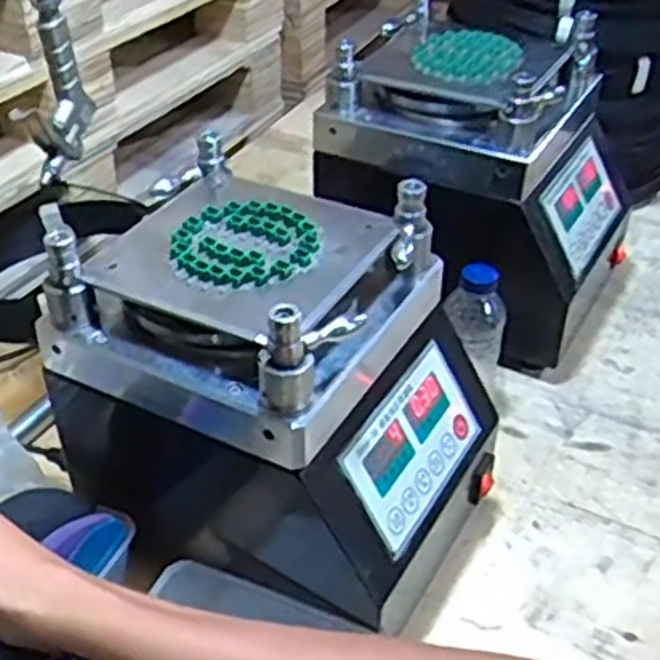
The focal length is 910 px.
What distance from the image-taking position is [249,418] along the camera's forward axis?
1.878ft

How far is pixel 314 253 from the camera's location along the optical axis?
0.626m

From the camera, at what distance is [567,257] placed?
0.914 m

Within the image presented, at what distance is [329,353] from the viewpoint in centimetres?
59.1

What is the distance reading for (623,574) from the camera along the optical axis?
756 mm

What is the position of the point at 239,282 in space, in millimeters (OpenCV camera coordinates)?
(-60, -31, 598)

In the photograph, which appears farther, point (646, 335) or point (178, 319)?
point (646, 335)

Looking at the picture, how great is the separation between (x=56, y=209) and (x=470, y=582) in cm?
74.3

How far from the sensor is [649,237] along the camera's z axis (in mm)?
1197

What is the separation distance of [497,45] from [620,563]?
1.645 feet

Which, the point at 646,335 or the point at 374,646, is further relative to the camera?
the point at 646,335

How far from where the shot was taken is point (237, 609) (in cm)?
65.5

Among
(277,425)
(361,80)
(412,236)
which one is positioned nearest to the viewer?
(277,425)

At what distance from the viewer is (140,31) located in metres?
1.193

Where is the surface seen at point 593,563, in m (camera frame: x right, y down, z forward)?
(0.221, 0.196, 0.767)

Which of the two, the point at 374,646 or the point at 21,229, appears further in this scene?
the point at 21,229

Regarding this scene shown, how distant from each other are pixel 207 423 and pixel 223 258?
113 mm

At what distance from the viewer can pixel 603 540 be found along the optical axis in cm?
79.0

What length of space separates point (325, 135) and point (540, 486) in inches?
15.79

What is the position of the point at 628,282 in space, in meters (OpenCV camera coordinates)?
(0.355, -0.056, 1.104)

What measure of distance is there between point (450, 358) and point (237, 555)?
22.5cm

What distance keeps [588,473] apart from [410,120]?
14.63 inches

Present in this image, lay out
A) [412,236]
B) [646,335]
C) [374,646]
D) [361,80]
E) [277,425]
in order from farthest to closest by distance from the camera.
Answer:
1. [646,335]
2. [361,80]
3. [412,236]
4. [277,425]
5. [374,646]
